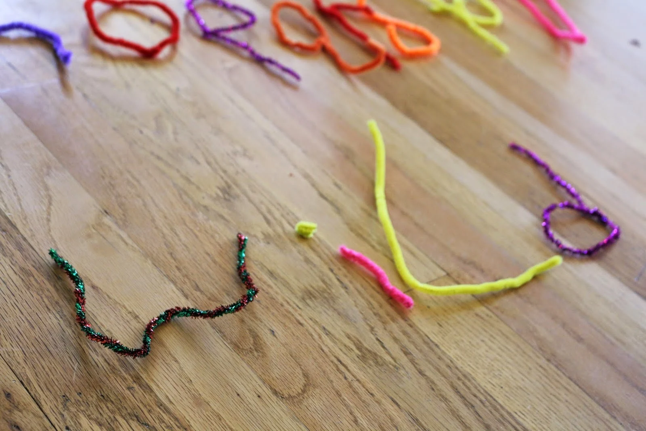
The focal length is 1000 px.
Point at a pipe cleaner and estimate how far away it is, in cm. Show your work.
Pixel: (163, 315)
Edges: (76, 315), (256, 294)
Size in the image = √((256 − 76)² + (315 − 294)²) = 181 px
Actual size ≈ 9.9 cm
Distance = focal length × actual size ÷ size in the image = 1000 × 9.9 ÷ 181 = 54.7 cm
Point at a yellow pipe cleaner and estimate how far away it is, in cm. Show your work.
Pixel: (400, 256)
Edges: (368, 125), (496, 290)
Size in the image = √((496 − 368)² + (290 − 125)²) = 209 px
Actual size ≈ 12.7 cm
Distance = focal length × actual size ÷ size in the image = 1000 × 12.7 ÷ 209 = 60.8 cm
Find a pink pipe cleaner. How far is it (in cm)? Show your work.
Pixel: (378, 275)
Edges: (342, 245), (412, 306)
Size in the image = √((412 − 342)² + (306 − 245)²) = 93 px
Actual size ≈ 5.5 cm
Distance = focal length × actual size ÷ size in the image = 1000 × 5.5 ÷ 93 = 59.1 cm
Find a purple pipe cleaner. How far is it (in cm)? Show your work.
Pixel: (571, 205)
Edges: (513, 142), (602, 247)
Size in the image = √((602 − 513)² + (247 − 142)²) = 138 px
Actual size ≈ 9.1 cm
Distance = focal length × actual size ÷ size in the image = 1000 × 9.1 ÷ 138 = 65.9 cm
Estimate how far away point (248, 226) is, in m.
0.60
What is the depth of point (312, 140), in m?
0.66
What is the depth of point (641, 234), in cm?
65.3
